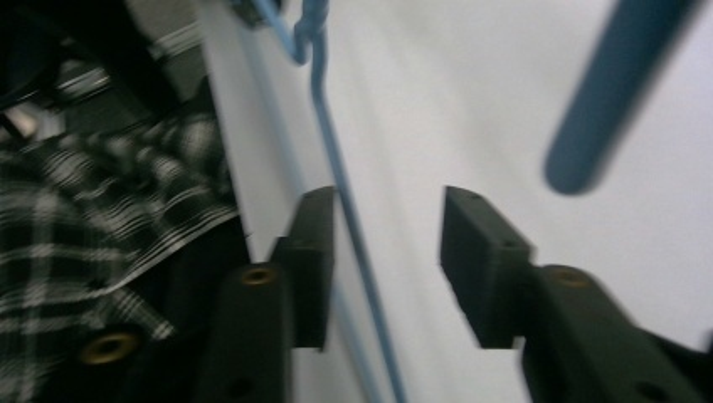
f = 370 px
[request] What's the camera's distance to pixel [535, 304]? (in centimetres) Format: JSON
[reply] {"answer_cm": 6.9}
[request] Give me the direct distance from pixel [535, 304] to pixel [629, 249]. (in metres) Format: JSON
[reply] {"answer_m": 0.209}
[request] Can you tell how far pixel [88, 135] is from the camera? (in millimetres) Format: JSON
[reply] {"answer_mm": 383}
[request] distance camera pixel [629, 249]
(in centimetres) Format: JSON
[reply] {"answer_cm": 22.6}
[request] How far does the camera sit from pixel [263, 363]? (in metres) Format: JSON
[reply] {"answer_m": 0.052}
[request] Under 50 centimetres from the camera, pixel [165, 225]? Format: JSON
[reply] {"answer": true}
